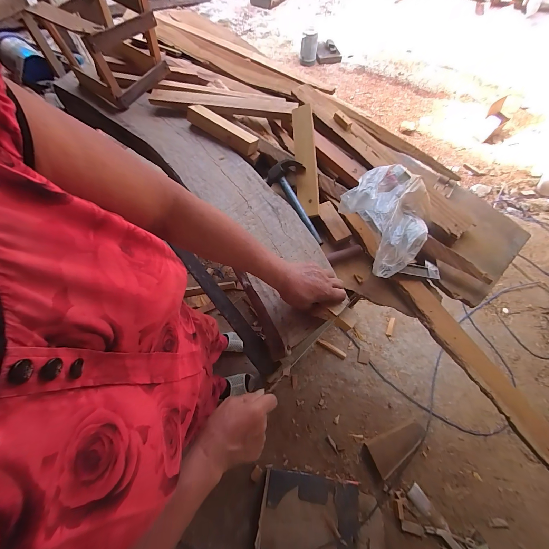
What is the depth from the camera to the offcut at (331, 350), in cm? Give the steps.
Edges: (317, 340), (345, 357)
True size parallel to the image plane ≈ 15.4 cm
Size in pixels = √((345 - 317)² + (357 - 340)²) = 33 px
Focal length ≈ 250 px
Depth = focal length · true size / size in pixels = 250 · 15.4 / 33 = 116.7 cm
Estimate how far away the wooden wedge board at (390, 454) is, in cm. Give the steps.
Edges: (370, 457), (424, 430)
True size parallel to the image plane ≈ 24.3 cm
Size in pixels = √((424 - 370)² + (457 - 430)²) = 60 px
Depth = focal length · true size / size in pixels = 250 · 24.3 / 60 = 101.2 cm
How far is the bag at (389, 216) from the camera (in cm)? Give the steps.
Edges: (367, 171), (414, 259)
True size parallel to the image plane ≈ 21.7 cm
Size in pixels = √((414 - 367)² + (259 - 171)²) = 100 px
Depth = focal length · true size / size in pixels = 250 · 21.7 / 100 = 54.2 cm
